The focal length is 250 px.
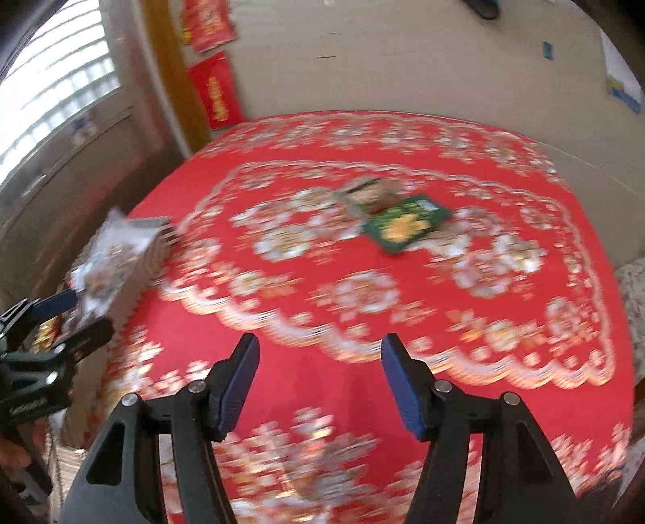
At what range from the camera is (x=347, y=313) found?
0.196 meters

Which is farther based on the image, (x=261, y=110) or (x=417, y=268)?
(x=261, y=110)

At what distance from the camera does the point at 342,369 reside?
0.169 metres

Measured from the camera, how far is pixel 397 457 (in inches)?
4.80

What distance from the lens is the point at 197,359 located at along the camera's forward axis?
188mm

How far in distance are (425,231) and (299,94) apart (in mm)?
557

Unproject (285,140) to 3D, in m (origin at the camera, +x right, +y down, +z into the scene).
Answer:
(-0.069, -0.265, 0.448)

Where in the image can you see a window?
[48, 93]

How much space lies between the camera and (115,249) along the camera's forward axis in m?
0.249

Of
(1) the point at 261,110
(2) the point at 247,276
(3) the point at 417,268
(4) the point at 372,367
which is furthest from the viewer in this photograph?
(1) the point at 261,110

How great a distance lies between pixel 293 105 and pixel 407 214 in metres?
0.542

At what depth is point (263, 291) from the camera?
22.3 cm

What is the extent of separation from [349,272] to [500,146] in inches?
16.98

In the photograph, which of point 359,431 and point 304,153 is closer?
point 359,431

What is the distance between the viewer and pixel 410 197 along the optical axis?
0.845ft

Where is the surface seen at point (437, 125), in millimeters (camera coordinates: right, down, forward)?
(252, -316, 422)

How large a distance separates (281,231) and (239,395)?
0.681 feet

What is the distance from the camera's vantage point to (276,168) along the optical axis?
0.370 m
